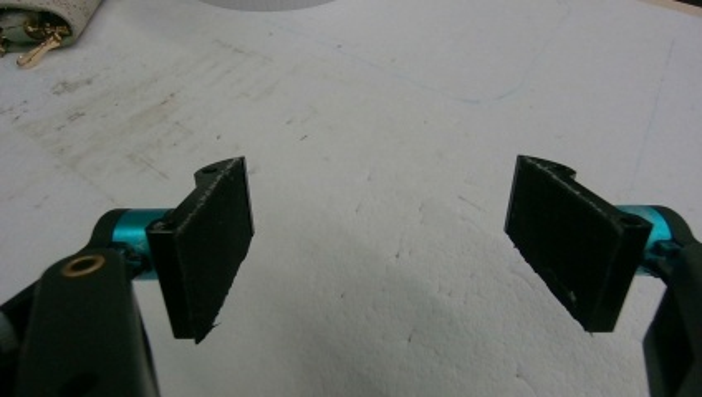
I'd like the distance from the camera to pixel (146, 57).

Roughly 22.7cm from the viewpoint.

Looking from the camera, how much further away is pixel (52, 113) than pixel (386, 278)?

Around 5.5cm deeper.

Tell me if pixel (530, 374) is nearer to the camera than 5.3cm. Reply YES or NO.

NO

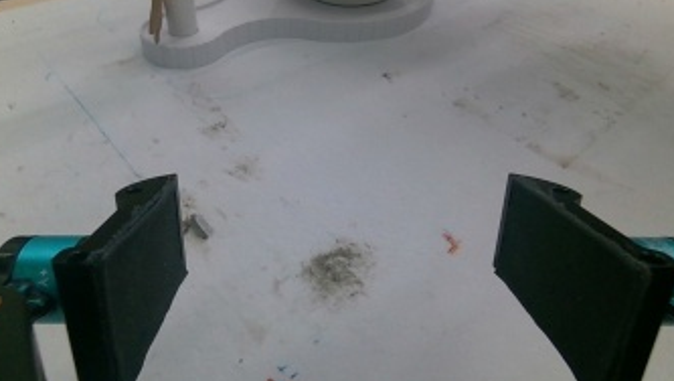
I'd like the distance from the camera to pixel (314, 33).

Roughly 32.1cm from the viewpoint.

Tell me if pixel (69, 373) is nearer to the camera than 29cm. Reply YES or NO.

YES

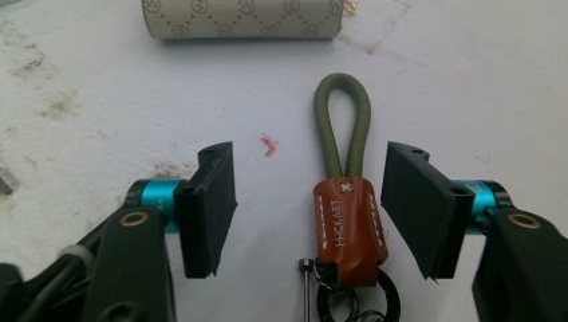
I'd like the distance from the camera to pixel (371, 260).

Roughly 10.0cm from the viewpoint.

Tell me if pixel (225, 169) is nearer to the camera than 20cm. Reply YES or NO.

YES

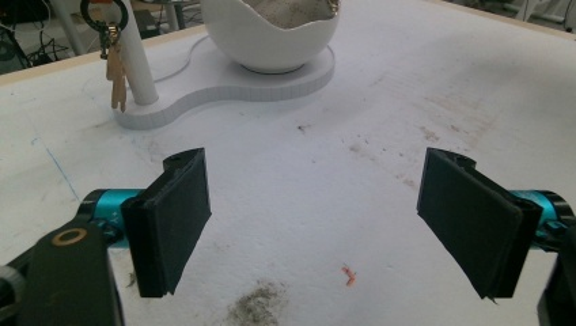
I'd like the distance from the camera to pixel (16, 53).

Roughly 119.5cm from the viewpoint.

Tell me if pixel (436, 50) is nearer to the camera than 30cm. Reply YES or NO.

NO

